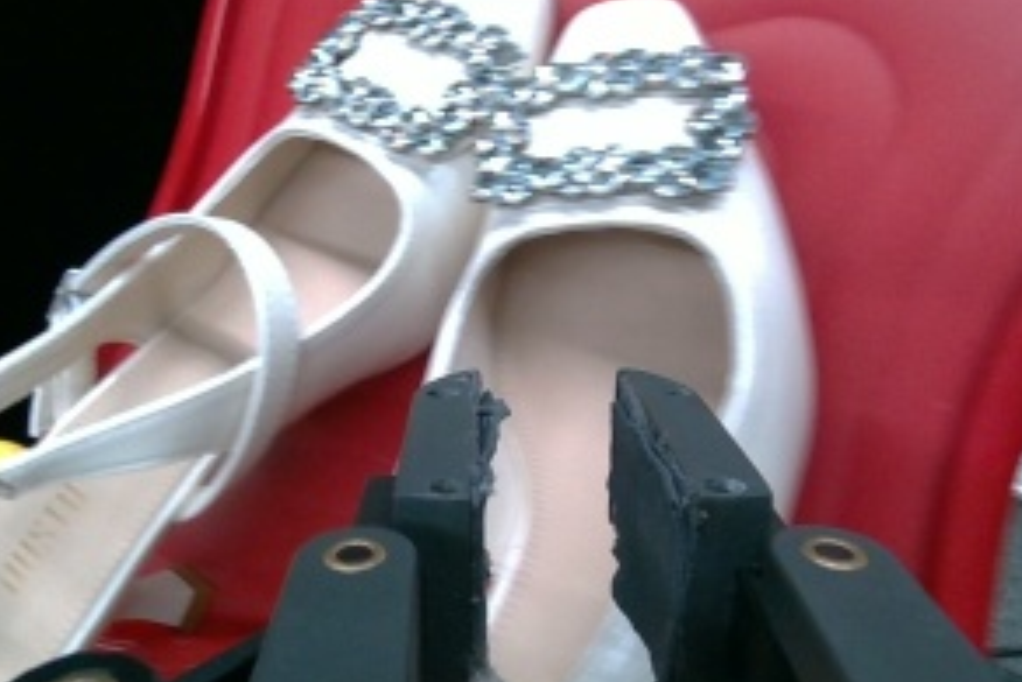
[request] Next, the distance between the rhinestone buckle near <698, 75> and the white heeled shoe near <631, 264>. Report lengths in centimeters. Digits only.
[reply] 4.5
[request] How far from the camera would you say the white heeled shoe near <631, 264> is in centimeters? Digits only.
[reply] 18.5
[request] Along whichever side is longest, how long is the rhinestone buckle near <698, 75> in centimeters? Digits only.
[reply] 6.0
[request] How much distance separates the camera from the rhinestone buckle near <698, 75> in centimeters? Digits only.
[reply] 17.2
